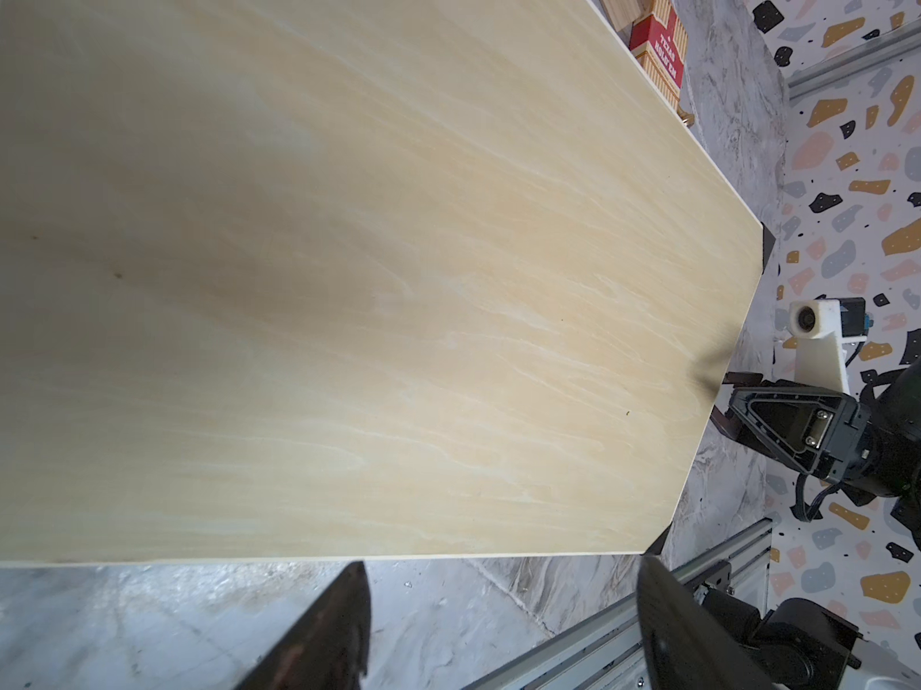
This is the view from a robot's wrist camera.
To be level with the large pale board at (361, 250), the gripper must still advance 8 cm.
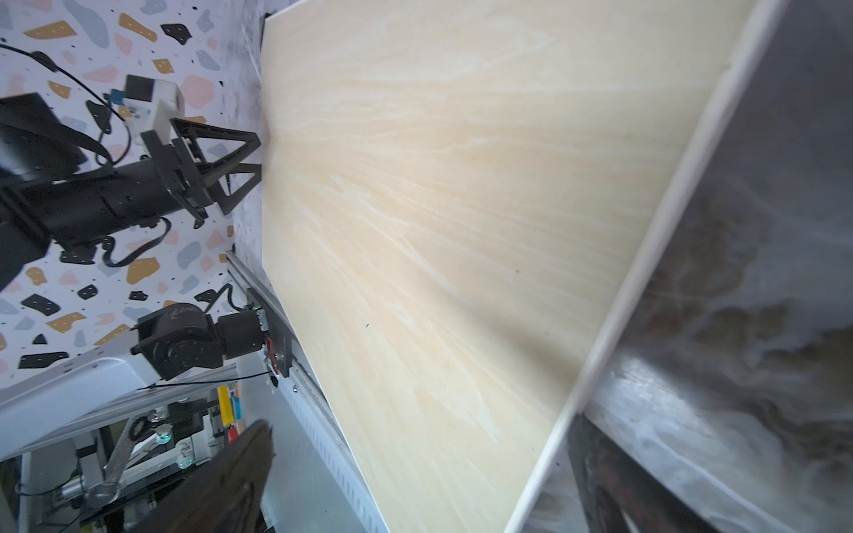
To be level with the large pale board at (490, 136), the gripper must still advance 7 cm.
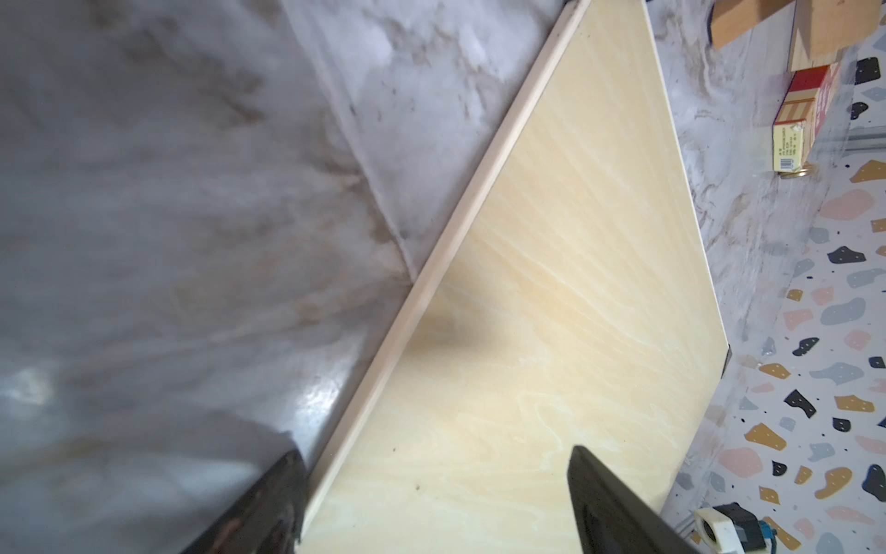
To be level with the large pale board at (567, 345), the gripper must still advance 7 cm.
